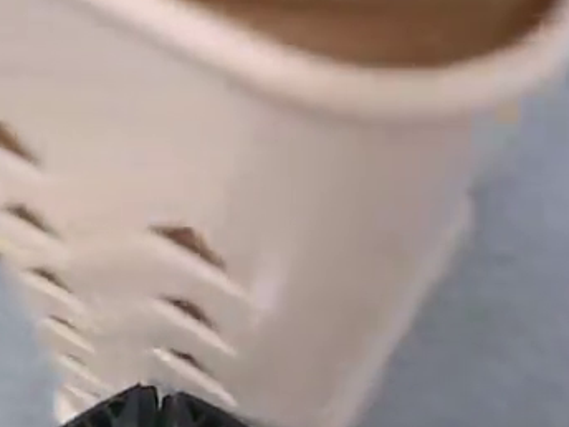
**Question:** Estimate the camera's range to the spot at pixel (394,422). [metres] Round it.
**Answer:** 0.21

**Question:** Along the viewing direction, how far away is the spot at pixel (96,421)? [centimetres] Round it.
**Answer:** 11

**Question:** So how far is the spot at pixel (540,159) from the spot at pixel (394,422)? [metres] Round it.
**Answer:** 0.12

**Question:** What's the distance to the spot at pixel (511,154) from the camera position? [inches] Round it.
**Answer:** 11

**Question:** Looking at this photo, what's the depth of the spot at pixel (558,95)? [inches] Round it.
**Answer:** 12

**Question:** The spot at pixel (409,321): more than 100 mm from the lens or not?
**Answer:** Yep

